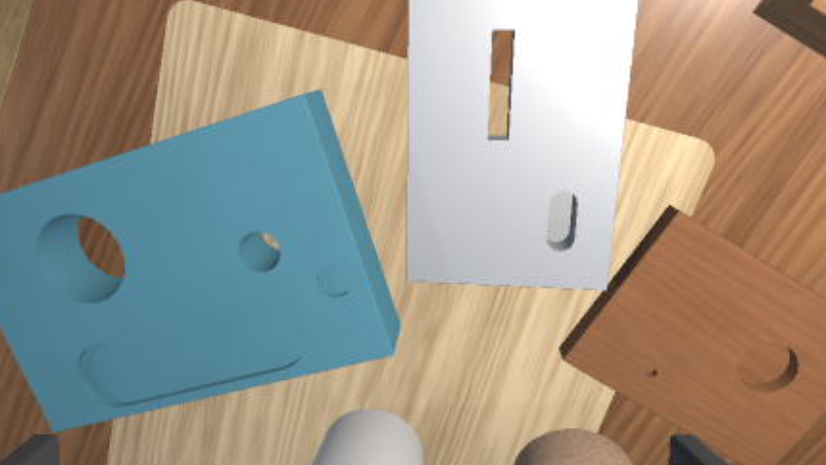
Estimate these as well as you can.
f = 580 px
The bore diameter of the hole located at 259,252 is 2.2 cm.
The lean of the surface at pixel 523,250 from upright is 90 deg.
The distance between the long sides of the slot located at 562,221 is 1.4 cm.
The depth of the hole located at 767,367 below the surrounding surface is 0.9 cm.
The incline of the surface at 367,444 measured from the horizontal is 86 deg.
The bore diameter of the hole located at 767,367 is 2.9 cm.
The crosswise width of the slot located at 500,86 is 1.0 cm.
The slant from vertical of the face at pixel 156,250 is 90 deg.
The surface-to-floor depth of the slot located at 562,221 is 1.5 cm.
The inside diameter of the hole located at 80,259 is 5.0 cm.
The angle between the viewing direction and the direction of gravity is 18 deg.
